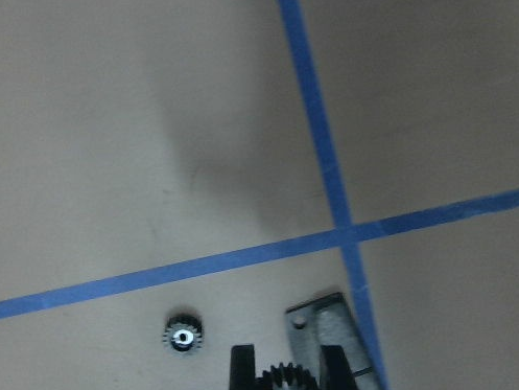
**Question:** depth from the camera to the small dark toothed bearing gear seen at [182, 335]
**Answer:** I'd say 27.0 cm.

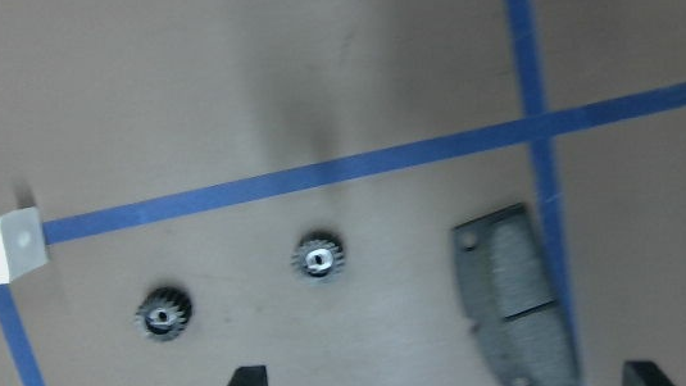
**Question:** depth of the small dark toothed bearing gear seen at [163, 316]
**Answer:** I'd say 26.1 cm.

